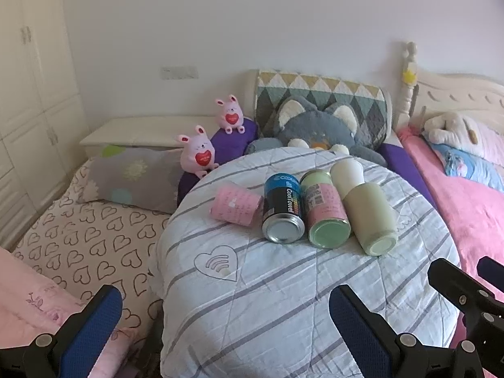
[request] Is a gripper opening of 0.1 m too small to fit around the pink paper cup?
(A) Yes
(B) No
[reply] B
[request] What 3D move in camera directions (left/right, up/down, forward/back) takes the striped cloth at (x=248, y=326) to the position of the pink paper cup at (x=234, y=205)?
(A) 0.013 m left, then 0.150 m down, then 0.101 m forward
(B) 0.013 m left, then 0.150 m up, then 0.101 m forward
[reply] B
